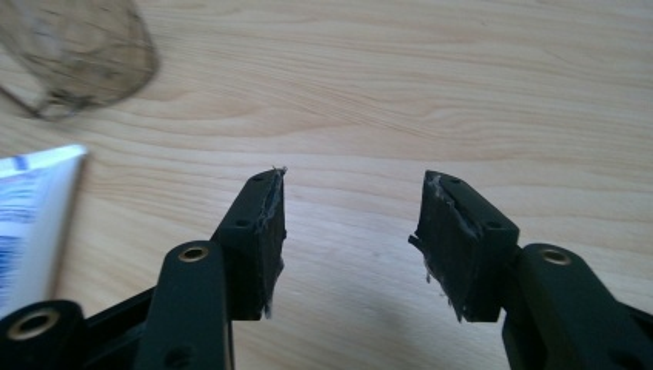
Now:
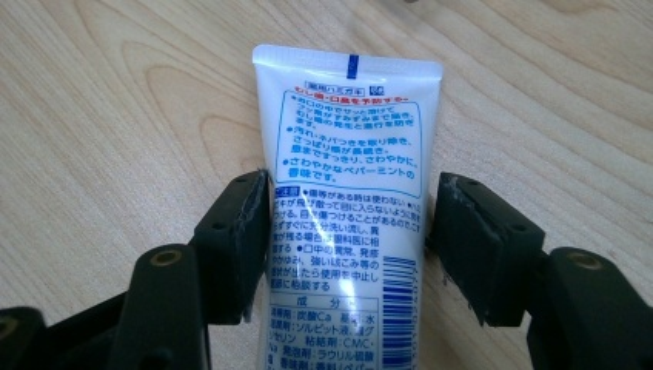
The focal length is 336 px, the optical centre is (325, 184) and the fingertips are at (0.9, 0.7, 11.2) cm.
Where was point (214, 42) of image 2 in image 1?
out of view
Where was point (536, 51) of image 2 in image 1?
[152, 122]
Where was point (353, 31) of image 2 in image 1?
[20, 142]
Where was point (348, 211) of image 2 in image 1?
out of view
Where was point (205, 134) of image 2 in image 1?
out of view
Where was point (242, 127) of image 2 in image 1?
out of view
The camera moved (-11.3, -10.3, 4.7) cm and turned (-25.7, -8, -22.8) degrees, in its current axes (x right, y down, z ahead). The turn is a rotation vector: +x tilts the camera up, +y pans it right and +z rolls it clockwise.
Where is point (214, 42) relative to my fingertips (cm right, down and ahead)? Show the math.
In image 1: out of view, so can't triangulate
Estimated depth ≈ 12.3 cm
Right of the camera = (x − centre x) × depth / focal length = (214 − 325) × 12.3 / 336 = -4.1 cm
Down from the camera = (y − centre y) × depth / focal length = (42 − 184) × 12.3 / 336 = -5.2 cm
Offset = (right, down, depth) − fingertips = (-4.1, -5.2, 12.3) − (0.9, 0.7, 11.2) = (-5.0, -5.9, 1.1) cm
Between the fingers? no
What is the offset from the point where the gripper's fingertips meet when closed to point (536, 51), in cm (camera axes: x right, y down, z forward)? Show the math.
In image 1: (152, 122)
Lens distortion: small
Without the rotation = (152, 122) rotated by (25.7, 8, 22.8) degrees = (248, -120)
Disparity in x = 248 − 536 = -288 px
Pixels from centre = 248 − 325 = -77 px
Depth = (focal length × move right − pixels from centre × move ahead) / disparity = (336 × (-11.3) − (-77) × 4.7) / (-288) = (-3796.8 − (-361.9)) / (-288) = -3434.9 / (-288) = 11.9 cm
Right of the camera ≈ 7.6 cm
Down from the camera ≈ -4.8 cm
Offset = (right, down, depth) − fingertips = (7.6, -4.8, 11.9) − (0.9, 0.7, 11.2) = (6.7, -5.5, 0.7) cm
Between the fingers? no
